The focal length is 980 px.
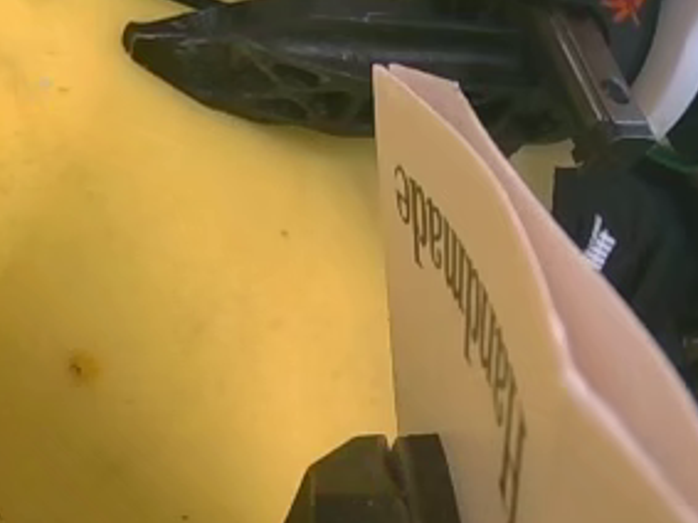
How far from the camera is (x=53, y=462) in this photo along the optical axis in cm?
11.4

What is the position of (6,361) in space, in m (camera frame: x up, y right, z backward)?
(-0.012, -0.041, -0.117)

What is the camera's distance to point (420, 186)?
0.081 metres

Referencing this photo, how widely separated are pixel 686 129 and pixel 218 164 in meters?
0.116

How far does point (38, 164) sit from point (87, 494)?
49 mm

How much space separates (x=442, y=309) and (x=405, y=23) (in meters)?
0.119

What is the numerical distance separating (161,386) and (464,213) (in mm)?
72

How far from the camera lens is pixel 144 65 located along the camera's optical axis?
16.7 cm

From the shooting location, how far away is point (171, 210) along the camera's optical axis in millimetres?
153

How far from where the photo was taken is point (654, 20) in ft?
0.667

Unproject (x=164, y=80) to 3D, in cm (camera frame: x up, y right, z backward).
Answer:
(3.0, -3.1, -16.9)

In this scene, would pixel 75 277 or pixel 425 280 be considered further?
pixel 75 277

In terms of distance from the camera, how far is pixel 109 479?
118 millimetres

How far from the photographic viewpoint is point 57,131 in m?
0.144

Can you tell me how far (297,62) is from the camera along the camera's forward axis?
17.3 cm

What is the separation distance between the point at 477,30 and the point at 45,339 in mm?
109

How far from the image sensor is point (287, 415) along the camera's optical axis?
5.85 inches

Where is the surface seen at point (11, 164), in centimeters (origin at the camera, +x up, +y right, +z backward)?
(1.3, -4.6, -13.4)
